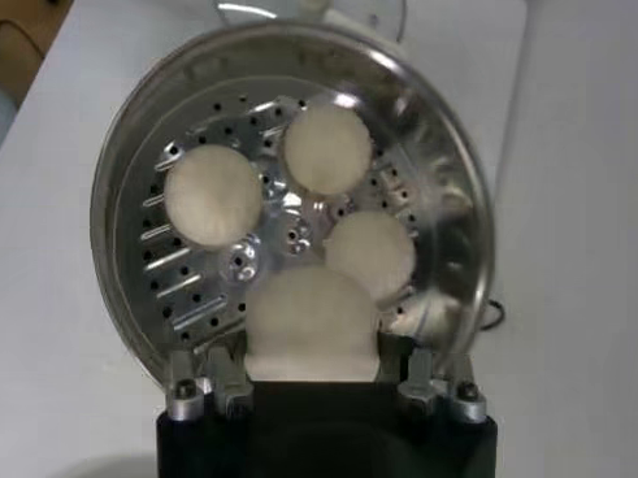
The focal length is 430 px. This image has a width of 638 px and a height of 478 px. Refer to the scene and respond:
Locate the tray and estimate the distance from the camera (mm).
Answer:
(172,278), 323 mm

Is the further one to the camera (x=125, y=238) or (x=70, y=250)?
(x=70, y=250)

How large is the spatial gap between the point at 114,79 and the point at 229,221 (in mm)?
293

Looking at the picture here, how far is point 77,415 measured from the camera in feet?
1.33

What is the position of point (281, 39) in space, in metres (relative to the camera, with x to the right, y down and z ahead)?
(-0.029, -0.150, 0.318)

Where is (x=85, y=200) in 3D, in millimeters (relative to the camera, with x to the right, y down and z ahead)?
(-252, -41, 441)

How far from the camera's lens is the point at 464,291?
33.9cm

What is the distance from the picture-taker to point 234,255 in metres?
0.34

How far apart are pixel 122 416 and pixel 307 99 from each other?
36.2 centimetres

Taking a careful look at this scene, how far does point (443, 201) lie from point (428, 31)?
1.244 feet

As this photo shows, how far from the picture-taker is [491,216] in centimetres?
34.0

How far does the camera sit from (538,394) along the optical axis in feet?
1.81

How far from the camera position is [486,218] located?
1.111 feet

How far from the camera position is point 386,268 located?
0.33 meters

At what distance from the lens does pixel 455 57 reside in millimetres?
639

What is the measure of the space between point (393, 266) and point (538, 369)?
0.35m

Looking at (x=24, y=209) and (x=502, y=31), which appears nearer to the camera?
(x=24, y=209)

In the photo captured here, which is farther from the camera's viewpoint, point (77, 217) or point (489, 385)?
point (489, 385)
